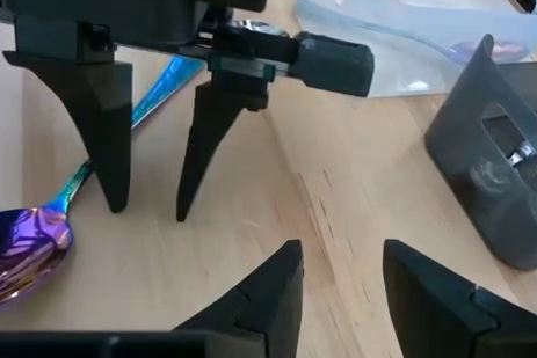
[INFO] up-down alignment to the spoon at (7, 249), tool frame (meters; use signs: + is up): -0.021
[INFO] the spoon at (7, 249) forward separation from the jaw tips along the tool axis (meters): 0.037
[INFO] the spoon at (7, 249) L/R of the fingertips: left
